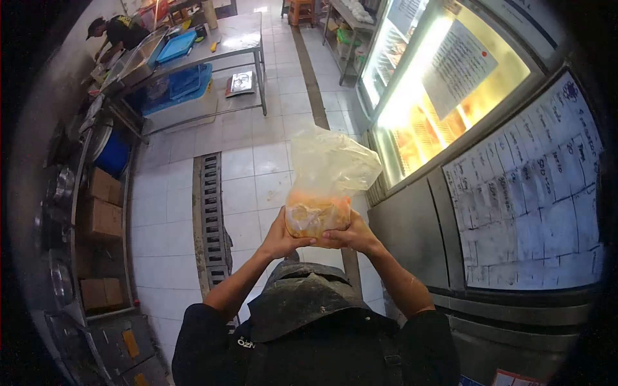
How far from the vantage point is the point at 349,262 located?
4.456 ft

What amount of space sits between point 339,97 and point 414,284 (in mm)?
1894

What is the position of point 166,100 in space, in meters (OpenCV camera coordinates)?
(-1.244, -0.833, 1.197)

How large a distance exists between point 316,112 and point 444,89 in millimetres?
1341

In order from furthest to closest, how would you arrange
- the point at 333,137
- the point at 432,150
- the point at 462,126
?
the point at 432,150
the point at 462,126
the point at 333,137

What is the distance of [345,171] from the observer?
0.376 metres

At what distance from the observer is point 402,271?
377 millimetres

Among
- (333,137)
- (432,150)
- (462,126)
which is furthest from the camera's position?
(432,150)

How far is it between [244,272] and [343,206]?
259 millimetres

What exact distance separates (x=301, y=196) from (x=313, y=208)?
0.114 ft

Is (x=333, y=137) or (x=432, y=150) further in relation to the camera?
(x=432, y=150)

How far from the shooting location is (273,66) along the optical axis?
1913mm

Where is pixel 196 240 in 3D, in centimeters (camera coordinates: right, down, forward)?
(-93.2, 34.8, 137.8)

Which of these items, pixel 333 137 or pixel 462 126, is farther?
pixel 462 126

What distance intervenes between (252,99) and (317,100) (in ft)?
2.182

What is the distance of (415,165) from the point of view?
101.0 centimetres

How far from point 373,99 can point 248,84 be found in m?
1.219

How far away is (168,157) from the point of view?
145.3 cm

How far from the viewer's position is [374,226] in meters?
1.323

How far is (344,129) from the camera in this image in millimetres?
1727

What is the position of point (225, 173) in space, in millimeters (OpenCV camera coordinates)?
(-717, -196, 1516)

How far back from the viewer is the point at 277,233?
40.8 centimetres
